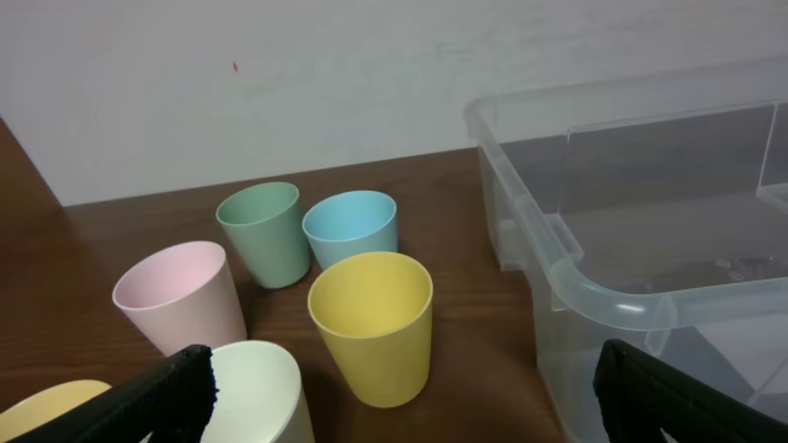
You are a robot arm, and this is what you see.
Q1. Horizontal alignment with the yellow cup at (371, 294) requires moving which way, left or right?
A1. Left.

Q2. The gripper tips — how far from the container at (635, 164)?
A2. Approximately 39.5 cm.

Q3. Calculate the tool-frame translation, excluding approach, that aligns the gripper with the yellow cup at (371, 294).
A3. Left 1.8 cm; down 9.9 cm.

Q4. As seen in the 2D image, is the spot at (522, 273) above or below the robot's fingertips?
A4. Above.

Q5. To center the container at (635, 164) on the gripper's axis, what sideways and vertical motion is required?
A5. Right 23.8 cm; down 5.0 cm.

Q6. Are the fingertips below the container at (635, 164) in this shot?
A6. Yes.

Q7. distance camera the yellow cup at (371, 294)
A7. Approximately 28.5 cm.

